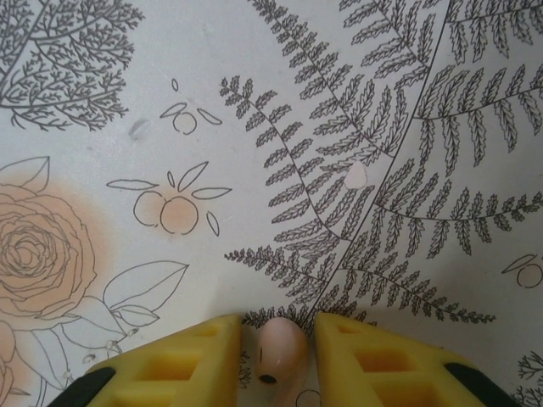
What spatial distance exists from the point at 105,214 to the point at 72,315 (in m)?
0.031

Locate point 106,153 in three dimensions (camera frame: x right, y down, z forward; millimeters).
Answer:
(-44, -13, 86)

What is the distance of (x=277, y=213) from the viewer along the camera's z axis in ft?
0.293

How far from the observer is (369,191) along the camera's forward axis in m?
0.089

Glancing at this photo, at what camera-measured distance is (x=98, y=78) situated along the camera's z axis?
8.4 cm

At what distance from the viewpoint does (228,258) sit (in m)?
0.091

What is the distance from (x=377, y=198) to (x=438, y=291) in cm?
3.2

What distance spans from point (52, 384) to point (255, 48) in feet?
0.361

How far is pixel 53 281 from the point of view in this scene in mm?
91

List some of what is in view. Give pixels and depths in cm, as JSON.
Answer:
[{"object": "small pink plastic earbud", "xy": [280, 350], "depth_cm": 8.2}, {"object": "floral-patterned desk", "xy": [254, 127], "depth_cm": 8.6}]

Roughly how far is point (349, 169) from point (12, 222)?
0.092m

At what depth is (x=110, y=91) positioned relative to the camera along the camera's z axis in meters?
0.084

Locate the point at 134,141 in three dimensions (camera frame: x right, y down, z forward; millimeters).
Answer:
(-36, -16, 86)

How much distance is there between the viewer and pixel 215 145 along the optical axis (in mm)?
87

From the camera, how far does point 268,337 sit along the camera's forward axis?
0.084 m
